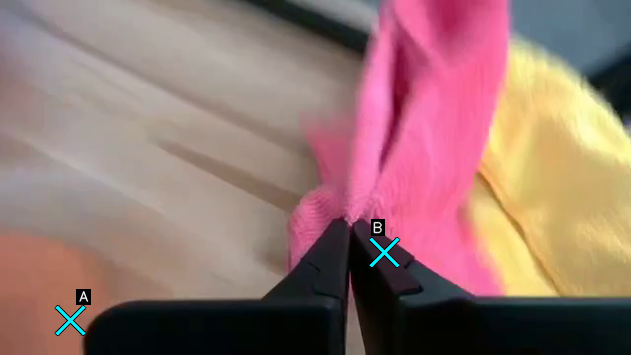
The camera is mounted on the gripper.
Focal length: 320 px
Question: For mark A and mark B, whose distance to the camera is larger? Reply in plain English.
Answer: That's mark A.

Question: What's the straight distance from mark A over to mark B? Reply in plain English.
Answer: Roughly 263 millimeters in a straight line.

